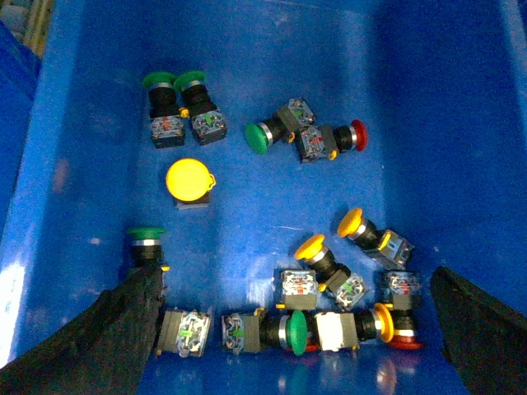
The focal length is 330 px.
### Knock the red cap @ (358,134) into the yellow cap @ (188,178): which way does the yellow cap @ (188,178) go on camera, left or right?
Left.

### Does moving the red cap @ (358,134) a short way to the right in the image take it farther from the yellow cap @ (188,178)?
Yes.

